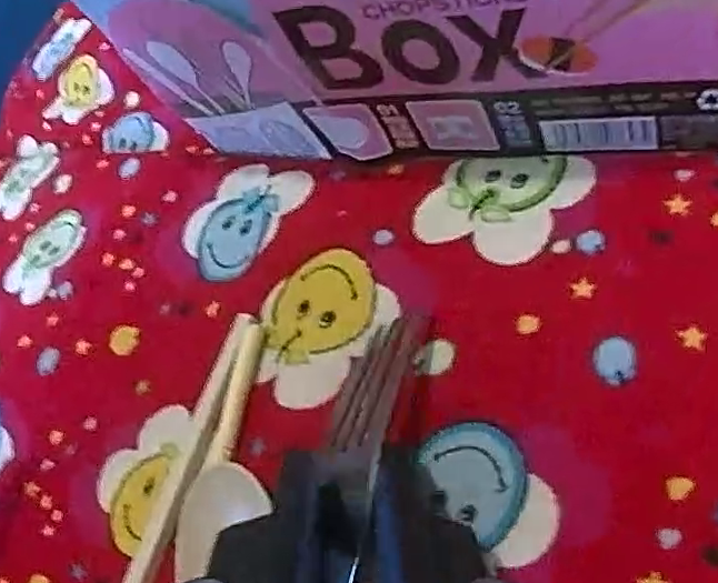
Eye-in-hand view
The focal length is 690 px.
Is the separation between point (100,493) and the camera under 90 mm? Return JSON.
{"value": false}
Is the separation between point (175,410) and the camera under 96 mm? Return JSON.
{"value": false}
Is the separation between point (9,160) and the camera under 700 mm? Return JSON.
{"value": true}
